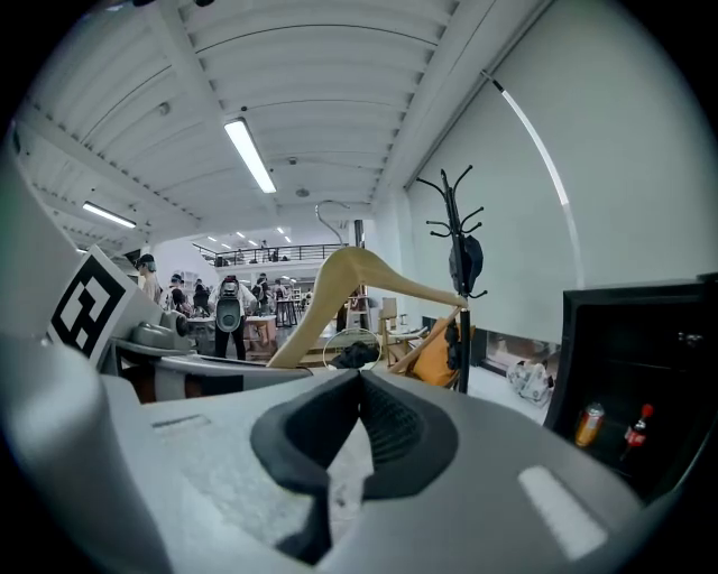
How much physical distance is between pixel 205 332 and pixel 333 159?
12.227ft

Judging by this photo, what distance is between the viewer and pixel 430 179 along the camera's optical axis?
5.508 ft

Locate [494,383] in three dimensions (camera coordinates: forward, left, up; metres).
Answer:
(0.944, -0.976, -0.727)

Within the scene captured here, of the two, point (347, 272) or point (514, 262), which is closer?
point (347, 272)

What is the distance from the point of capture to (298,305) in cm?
447.4

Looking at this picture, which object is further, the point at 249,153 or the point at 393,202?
the point at 393,202

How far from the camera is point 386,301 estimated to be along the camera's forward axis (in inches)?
115.96

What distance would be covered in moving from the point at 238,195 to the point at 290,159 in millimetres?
1308

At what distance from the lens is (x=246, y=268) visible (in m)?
4.43

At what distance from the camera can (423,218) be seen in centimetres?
194.9

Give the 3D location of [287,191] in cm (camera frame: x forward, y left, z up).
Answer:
(260.9, 126.8, 163.4)

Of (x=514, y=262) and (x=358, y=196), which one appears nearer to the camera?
(x=514, y=262)

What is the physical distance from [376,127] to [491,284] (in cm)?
202.2

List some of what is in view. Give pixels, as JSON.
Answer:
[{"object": "hanger", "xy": [359, 275]}]

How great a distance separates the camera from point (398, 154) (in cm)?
172.5

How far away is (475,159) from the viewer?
99.9cm

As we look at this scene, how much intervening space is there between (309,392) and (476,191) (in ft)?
5.12

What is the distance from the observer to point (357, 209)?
3.29 meters
